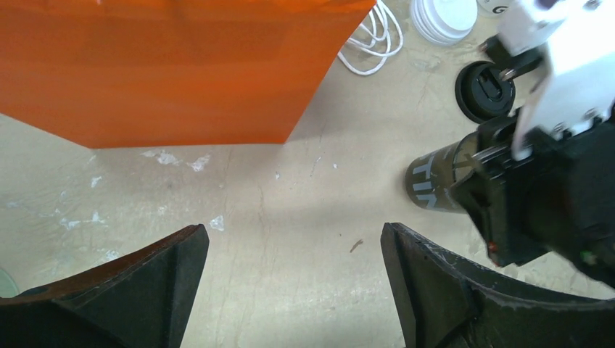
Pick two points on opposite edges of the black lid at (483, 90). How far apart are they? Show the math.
True span ≈ 8.3 cm
Edge pixels: (456, 99), (512, 81)
Span in the image = √((512 − 456)² + (99 − 81)²) = 59 px
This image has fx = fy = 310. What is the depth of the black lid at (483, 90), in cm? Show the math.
Depth = focal length × true span / span in the image = 310 × 8.3 / 59 = 43.6 cm
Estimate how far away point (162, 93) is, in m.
0.19
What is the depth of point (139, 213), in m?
0.33
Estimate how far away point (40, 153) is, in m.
0.32
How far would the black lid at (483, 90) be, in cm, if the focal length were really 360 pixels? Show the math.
Depth = focal length × true span / span in the image = 360 × 8.3 / 59 = 50.6 cm
